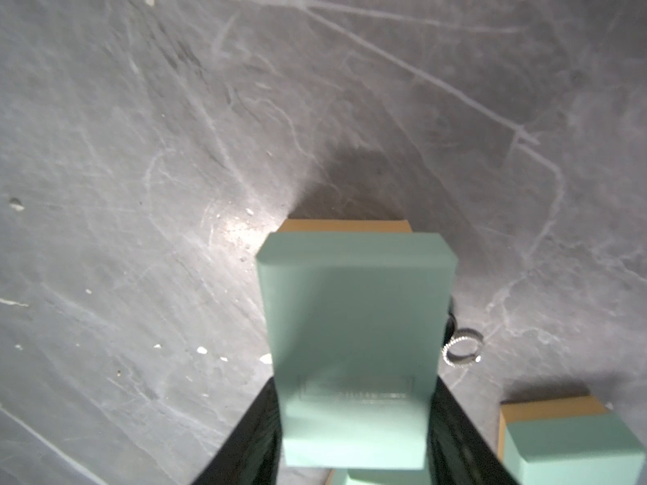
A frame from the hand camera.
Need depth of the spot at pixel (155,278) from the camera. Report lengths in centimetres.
12.7cm
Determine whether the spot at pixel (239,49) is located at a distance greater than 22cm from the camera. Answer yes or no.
no
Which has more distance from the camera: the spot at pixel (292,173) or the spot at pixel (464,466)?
the spot at pixel (292,173)
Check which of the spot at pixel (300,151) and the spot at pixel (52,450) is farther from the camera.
the spot at pixel (52,450)
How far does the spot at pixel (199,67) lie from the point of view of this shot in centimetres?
9.1cm
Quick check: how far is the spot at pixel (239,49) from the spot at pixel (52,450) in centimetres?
24.5cm
